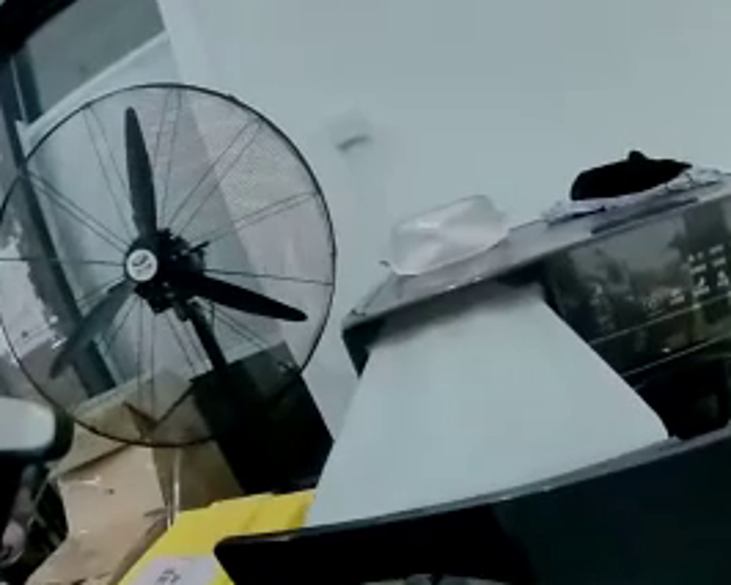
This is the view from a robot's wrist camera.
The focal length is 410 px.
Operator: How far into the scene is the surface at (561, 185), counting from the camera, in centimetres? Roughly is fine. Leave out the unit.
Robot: 109
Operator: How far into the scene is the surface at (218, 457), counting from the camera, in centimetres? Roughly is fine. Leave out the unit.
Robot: 135
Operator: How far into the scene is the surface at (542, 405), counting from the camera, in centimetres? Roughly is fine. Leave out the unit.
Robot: 20
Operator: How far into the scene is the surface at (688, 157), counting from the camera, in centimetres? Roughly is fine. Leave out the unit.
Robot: 102
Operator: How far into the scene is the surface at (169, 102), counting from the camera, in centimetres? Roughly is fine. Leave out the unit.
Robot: 92
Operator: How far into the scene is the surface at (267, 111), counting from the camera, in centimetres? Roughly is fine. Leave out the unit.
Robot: 118
